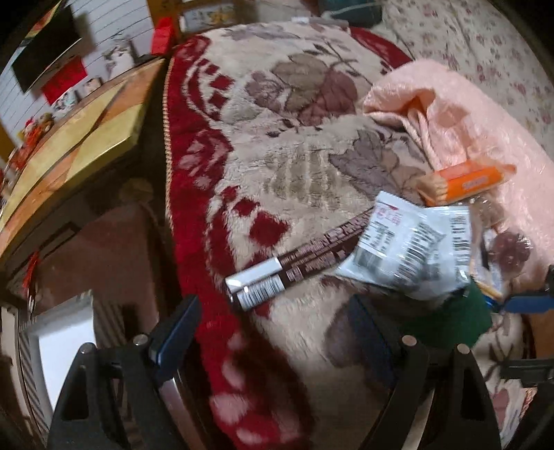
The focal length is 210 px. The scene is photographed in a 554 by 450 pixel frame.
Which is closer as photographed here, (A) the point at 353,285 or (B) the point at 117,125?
(A) the point at 353,285

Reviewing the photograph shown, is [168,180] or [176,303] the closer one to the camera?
[176,303]

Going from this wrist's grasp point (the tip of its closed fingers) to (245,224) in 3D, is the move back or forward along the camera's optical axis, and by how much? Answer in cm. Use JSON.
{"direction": "forward", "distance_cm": 4.8}

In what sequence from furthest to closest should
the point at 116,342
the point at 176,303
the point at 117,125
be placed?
the point at 117,125 → the point at 176,303 → the point at 116,342

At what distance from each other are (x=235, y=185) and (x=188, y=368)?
0.168 metres

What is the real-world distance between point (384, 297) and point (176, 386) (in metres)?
0.166

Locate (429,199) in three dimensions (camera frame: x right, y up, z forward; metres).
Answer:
(0.148, 0.038, 0.160)

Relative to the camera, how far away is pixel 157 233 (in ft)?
0.610

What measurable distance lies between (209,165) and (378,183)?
0.182 m

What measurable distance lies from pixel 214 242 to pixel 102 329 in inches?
4.65

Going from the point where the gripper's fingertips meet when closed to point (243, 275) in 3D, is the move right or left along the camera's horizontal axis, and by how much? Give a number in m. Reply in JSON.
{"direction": "left", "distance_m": 0.021}

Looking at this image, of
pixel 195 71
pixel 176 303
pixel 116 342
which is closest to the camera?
pixel 116 342

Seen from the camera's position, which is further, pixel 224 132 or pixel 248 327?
pixel 224 132

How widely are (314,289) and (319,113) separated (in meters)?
0.257

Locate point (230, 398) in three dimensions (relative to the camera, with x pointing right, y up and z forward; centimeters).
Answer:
(-3.2, -11.6, 12.0)

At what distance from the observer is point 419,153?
0.231 meters

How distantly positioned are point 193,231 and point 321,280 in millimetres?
122

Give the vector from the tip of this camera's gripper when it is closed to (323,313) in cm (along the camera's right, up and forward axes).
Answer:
(3.5, -1.7, 0.9)

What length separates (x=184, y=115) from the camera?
24.5cm

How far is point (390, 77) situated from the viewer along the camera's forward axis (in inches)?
8.56

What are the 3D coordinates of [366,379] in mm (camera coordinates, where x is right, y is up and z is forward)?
(61, -93, 109)

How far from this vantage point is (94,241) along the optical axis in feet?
0.573

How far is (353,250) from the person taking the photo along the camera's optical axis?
0.150m

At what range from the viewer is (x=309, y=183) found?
0.193 m

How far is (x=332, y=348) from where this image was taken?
127 millimetres

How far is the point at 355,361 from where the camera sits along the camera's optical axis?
11.9 centimetres

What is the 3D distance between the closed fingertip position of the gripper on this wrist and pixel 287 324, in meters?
0.028
